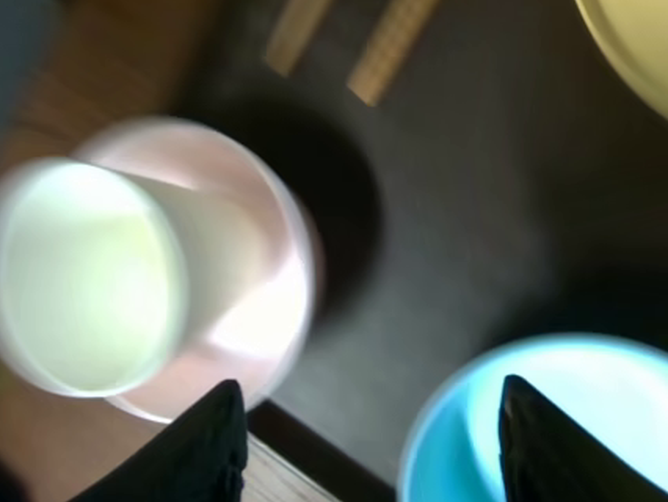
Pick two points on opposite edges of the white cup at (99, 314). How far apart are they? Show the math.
Physical span: about 7.0 cm
Edge pixels: (81, 395), (132, 176)
Span in pixels = sqrt((132 - 81)^2 + (395 - 176)^2) = 225 px
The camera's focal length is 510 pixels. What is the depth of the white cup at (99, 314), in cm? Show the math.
Depth = focal length * physical span / span in pixels = 510 * 7.0 / 225 = 15.9 cm
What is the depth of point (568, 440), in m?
0.066
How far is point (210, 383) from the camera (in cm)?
21.6
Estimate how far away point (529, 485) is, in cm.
6.9
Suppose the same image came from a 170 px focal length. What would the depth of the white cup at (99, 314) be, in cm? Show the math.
Depth = focal length * physical span / span in pixels = 170 * 7.0 / 225 = 5.3 cm
